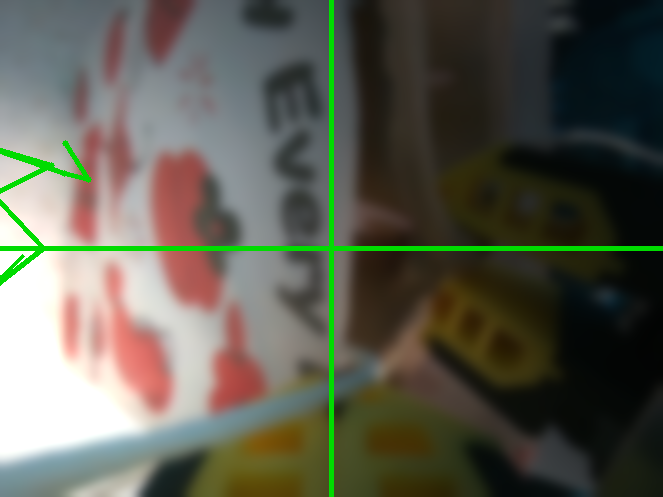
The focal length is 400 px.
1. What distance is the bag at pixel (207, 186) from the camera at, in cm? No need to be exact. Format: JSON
{"value_cm": 13}
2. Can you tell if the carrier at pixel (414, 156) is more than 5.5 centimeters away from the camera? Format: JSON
{"value": true}
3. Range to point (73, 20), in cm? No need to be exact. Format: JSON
{"value_cm": 27}
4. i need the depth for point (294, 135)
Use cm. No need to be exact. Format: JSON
{"value_cm": 10}
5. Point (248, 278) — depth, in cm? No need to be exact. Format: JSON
{"value_cm": 12}
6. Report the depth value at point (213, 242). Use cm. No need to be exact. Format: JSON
{"value_cm": 13}
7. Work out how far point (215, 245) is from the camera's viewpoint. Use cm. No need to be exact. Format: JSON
{"value_cm": 13}
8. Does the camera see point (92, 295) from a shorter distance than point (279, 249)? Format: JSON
{"value": false}
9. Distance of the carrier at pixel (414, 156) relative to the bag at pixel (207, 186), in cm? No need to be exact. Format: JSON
{"value_cm": 7}
